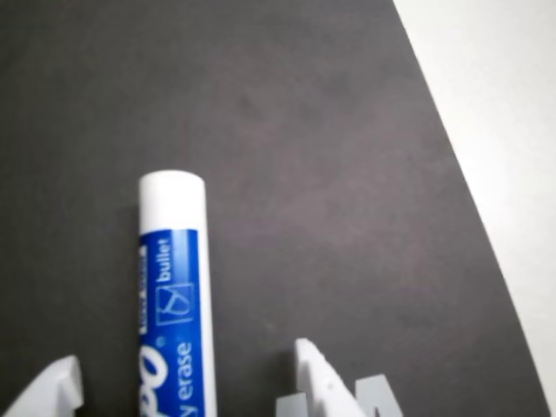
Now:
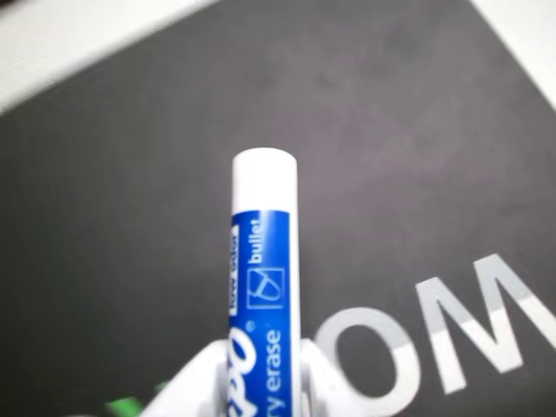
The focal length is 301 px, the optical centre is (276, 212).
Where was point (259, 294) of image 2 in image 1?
moved
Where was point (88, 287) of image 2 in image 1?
out of view
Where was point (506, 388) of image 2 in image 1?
out of view
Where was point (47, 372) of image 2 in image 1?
out of view
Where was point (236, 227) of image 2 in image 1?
on the gripper
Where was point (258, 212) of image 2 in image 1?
moved
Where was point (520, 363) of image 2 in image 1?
out of view
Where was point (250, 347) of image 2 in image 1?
moved
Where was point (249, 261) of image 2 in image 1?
moved
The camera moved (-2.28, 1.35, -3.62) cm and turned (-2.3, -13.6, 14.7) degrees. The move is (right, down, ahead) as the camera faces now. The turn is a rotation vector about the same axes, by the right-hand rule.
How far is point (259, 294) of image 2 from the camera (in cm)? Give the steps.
Match in image 1: it moved, so can't triangulate
Depth ~ 7.8 cm
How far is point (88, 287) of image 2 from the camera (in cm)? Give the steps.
Match in image 1: out of view, so can't triangulate
Depth ~ 14.0 cm
